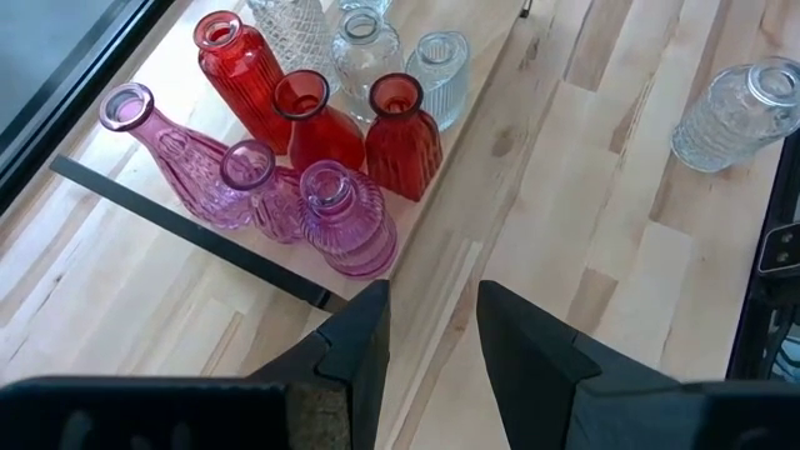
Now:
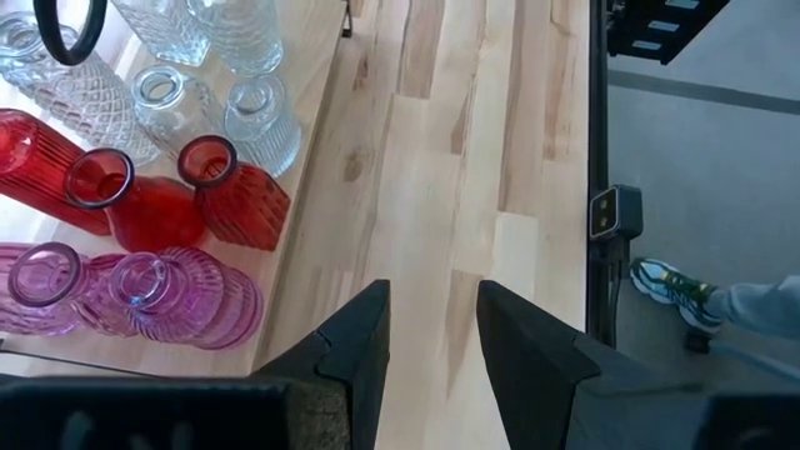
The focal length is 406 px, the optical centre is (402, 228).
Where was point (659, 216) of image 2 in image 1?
out of view
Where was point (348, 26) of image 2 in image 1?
[527, 7]
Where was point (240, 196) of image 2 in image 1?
[411, 138]
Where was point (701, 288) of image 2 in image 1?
out of view
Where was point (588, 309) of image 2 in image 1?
[735, 349]
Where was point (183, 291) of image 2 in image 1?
[351, 208]
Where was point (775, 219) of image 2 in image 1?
out of view
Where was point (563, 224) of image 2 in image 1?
[724, 250]
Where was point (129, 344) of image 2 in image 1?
[279, 250]
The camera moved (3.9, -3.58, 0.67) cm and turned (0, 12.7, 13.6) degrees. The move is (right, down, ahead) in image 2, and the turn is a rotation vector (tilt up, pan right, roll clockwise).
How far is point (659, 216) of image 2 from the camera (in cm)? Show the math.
Same point in image 1: out of view, so can't triangulate
Estimated depth ≈ 137.7 cm
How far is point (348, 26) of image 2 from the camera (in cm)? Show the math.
Same point in image 1: (527, 7)
Lens distortion: small
With the camera's turn undone = (527, 7) rotated by (0, -12.7, -13.6) degrees = (381, 1)
Disparity in x = 381 - 348 = 33 px
Pixels from centre = 381 - 402 = -21 px
Depth = (focal length × move right - pixels from centre × move ahead) / disparity = (406 × 3.9 - (-21) × 0.67) / 33 = (1583.4 - (-14.07)) / 33 = 1597.47 / 33 = 48.4 cm
